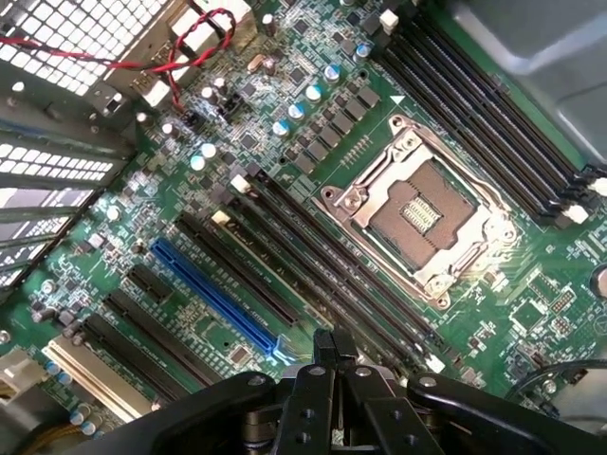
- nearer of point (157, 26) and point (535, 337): point (157, 26)
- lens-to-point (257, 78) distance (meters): 0.210
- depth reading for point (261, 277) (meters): 0.220
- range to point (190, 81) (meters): 0.205
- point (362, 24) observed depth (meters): 0.204
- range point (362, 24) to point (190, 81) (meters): 0.100
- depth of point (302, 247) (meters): 0.217
